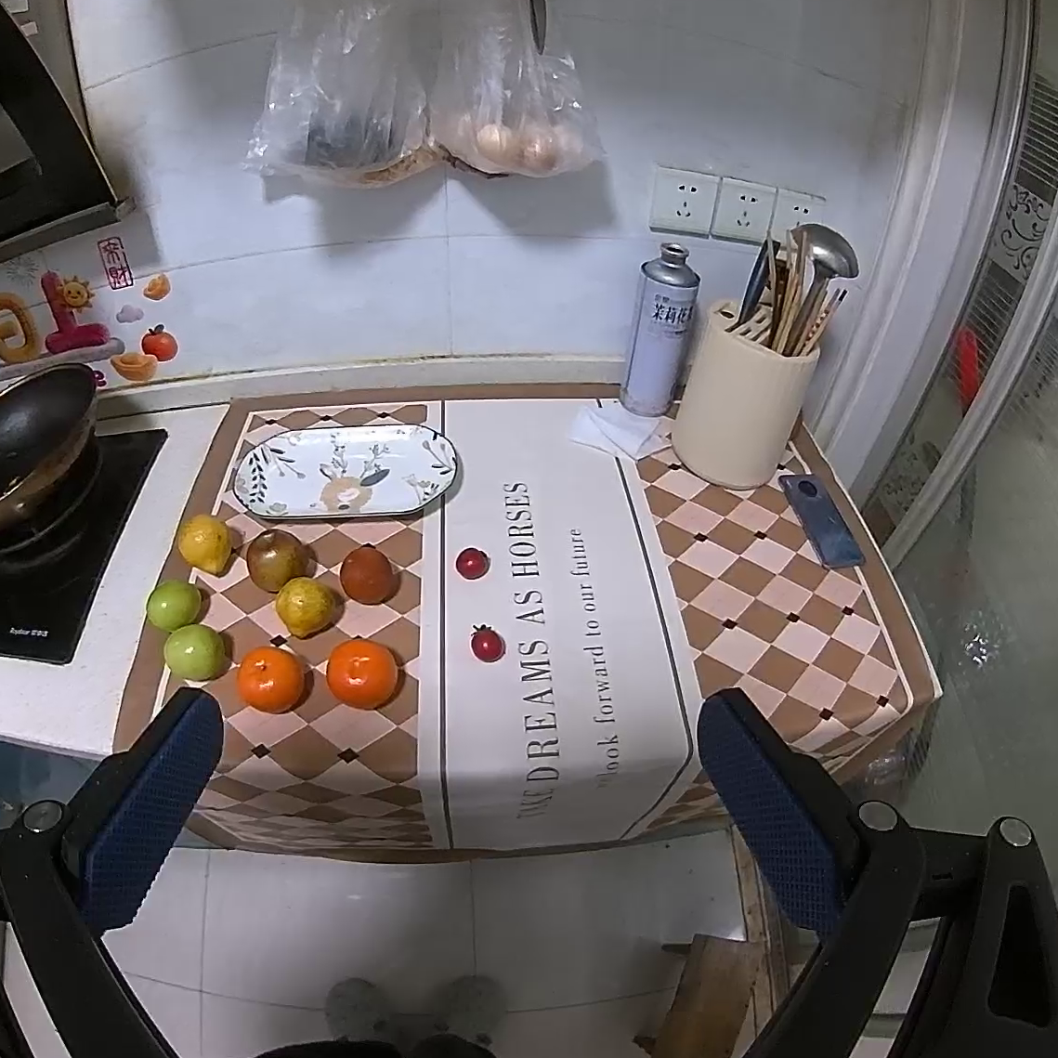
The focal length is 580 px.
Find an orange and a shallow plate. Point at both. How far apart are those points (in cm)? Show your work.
Orange: at (362, 674), depth ≈ 48.4 cm
Shallow plate: at (358, 469), depth ≈ 70.5 cm
Offset across the image ≈ 20.5 cm
Depth offset = 70.5 − 48.4 = 22.1 cm
Distance = √(offset across the image² + depth offset²) = √(20.5² + 22.1²) = 30.1 cm
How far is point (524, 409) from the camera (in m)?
0.792
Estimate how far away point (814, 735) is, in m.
0.466
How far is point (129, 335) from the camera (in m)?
0.735
